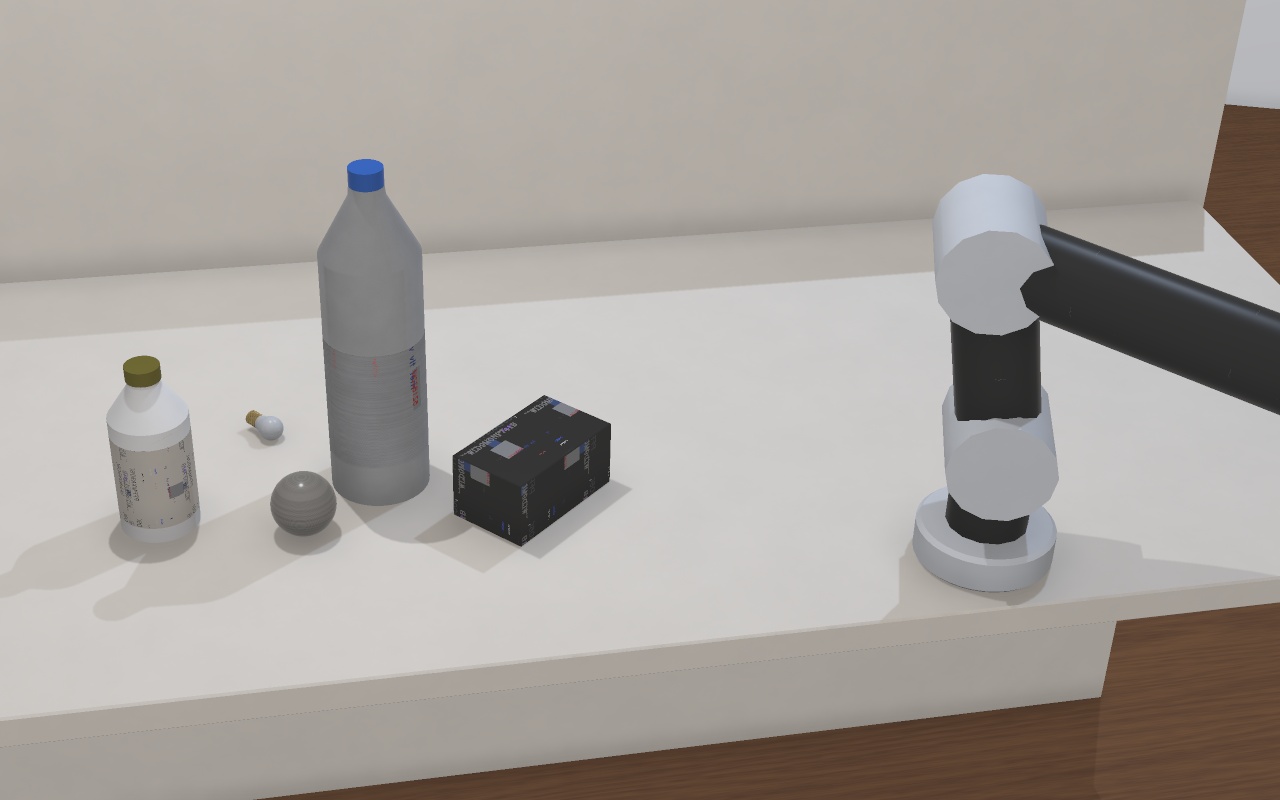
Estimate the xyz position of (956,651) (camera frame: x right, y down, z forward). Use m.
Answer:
(0.428, 0.340, 2.596)

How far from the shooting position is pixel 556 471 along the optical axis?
1.668 meters

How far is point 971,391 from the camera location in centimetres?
156.1

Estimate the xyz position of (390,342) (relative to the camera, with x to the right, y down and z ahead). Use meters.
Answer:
(-0.211, -0.049, 1.623)

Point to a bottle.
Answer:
(374, 345)

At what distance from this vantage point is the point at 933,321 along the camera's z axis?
201.8cm

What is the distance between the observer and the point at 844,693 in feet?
8.514

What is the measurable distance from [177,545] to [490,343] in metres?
0.429

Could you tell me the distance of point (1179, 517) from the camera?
173.1 cm

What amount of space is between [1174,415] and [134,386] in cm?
98.4

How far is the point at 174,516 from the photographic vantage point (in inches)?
64.79

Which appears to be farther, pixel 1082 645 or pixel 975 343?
pixel 1082 645

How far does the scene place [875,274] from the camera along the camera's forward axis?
82.74 inches

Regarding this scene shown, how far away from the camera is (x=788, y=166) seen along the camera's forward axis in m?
2.145

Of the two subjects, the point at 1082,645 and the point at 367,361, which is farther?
the point at 1082,645

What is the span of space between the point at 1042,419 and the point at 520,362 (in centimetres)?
56.7

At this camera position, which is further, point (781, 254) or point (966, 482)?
point (781, 254)

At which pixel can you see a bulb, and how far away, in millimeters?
[265,425], 1778 millimeters

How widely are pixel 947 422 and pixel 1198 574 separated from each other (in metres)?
0.263
